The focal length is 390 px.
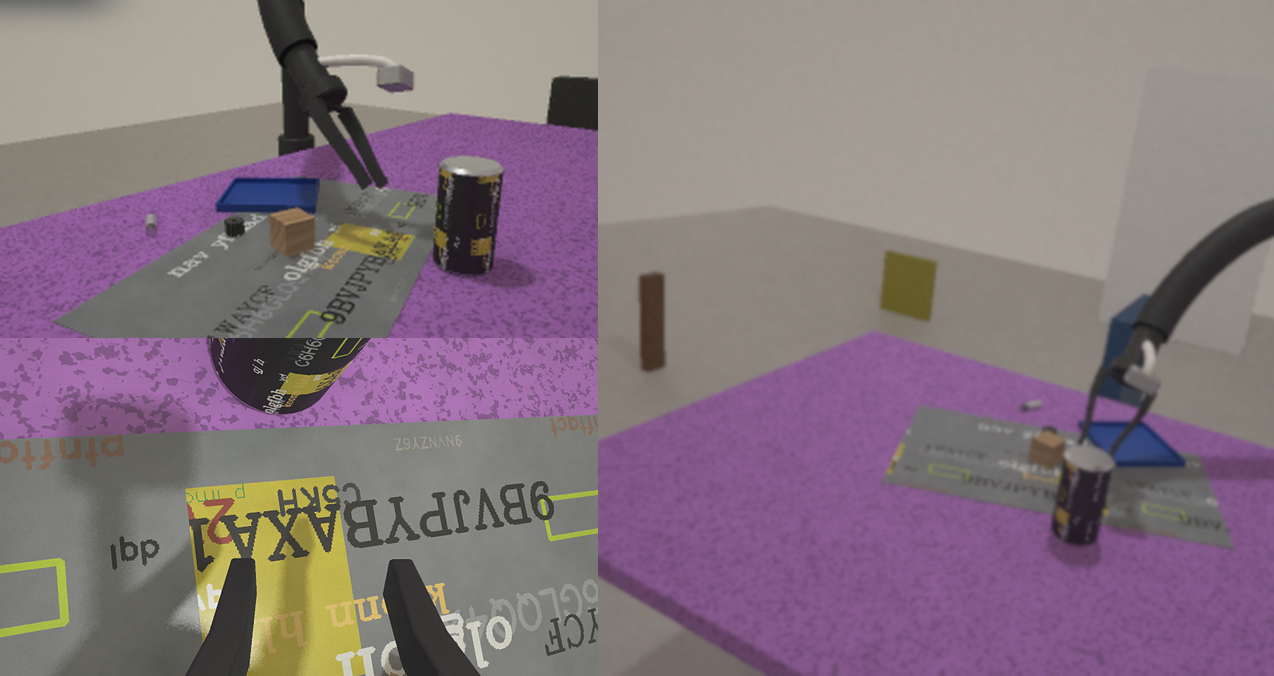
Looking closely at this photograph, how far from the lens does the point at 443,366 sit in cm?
24.1

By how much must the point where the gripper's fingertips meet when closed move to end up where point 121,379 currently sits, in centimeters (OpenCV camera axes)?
(-9.1, -8.2, 6.4)

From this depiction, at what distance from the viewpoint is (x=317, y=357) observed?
0.15 m

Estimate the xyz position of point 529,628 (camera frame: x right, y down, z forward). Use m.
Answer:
(0.135, 0.071, 0.229)

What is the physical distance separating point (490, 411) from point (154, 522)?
8.29 inches

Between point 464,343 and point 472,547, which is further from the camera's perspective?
point 464,343

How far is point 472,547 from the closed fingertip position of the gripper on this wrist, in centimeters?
14.2

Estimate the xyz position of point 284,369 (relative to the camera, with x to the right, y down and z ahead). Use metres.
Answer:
(-0.006, -0.055, 0.155)

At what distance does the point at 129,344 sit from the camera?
0.614 ft

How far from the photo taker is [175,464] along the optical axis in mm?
184

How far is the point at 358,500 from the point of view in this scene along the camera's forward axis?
0.685 feet

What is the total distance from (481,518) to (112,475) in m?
0.20

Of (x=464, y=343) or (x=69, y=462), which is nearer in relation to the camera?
(x=69, y=462)

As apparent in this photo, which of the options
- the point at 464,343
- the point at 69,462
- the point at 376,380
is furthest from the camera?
the point at 464,343

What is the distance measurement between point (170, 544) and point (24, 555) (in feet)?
0.19

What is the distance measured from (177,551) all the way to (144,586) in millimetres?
20

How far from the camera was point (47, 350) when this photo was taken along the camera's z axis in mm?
176

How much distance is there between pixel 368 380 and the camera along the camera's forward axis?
224 mm

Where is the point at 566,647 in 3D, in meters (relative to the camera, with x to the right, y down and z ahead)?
(0.160, 0.085, 0.234)

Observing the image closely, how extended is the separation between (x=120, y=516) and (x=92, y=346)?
3.20 inches

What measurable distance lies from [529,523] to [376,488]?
0.345 feet

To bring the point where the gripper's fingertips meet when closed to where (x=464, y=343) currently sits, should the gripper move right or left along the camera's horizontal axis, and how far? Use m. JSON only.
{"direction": "right", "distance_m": 0.099}

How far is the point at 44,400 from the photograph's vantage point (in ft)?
0.57

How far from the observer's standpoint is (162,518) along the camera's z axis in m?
0.18

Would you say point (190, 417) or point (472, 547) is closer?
point (190, 417)

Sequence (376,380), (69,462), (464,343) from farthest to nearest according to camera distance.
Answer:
1. (464,343)
2. (376,380)
3. (69,462)
